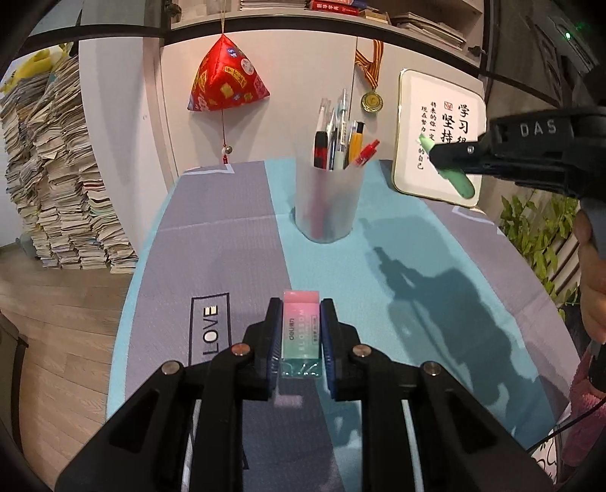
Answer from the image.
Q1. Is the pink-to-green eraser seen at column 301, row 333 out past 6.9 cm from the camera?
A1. yes

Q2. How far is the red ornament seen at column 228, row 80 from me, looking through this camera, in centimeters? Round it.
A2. approx. 36 cm

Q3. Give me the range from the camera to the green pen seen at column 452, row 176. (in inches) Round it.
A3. approx. 5 in

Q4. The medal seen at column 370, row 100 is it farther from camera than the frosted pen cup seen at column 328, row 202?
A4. yes

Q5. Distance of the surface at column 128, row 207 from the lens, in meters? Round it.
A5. approx. 0.58 m

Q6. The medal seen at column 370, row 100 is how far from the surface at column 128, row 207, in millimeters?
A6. approx. 804 mm

